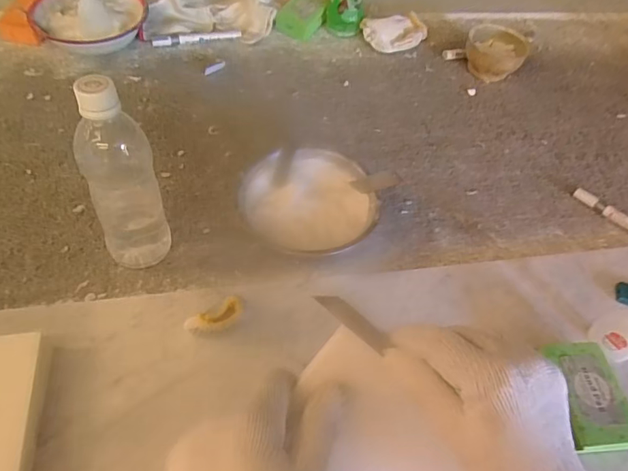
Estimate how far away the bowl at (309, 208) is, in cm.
54.9
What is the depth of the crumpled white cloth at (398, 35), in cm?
81.4
